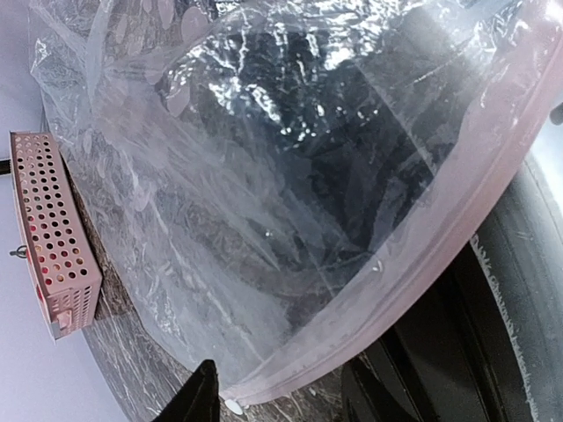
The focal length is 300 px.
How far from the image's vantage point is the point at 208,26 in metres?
0.134

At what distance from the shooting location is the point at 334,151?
0.107 m

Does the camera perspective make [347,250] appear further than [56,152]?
No

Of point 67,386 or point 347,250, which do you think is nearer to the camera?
point 347,250

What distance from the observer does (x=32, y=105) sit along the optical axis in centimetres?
52.6

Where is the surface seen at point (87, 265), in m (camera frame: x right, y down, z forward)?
(-0.224, 0.064, 0.312)

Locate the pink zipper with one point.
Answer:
(422,255)

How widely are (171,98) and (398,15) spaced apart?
0.133 m

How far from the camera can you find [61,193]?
0.340 meters

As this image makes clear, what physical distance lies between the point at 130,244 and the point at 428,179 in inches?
9.24

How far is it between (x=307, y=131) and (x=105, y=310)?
0.388 meters

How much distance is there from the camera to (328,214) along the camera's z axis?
11.4 centimetres

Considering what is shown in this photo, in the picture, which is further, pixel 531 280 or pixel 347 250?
pixel 347 250

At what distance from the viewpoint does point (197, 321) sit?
193 mm

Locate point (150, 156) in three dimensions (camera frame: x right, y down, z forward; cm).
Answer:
(-8.3, -3.7, 19.1)

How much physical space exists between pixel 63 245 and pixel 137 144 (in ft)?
0.684

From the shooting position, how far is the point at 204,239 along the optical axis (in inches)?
6.62

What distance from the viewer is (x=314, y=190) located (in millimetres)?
116
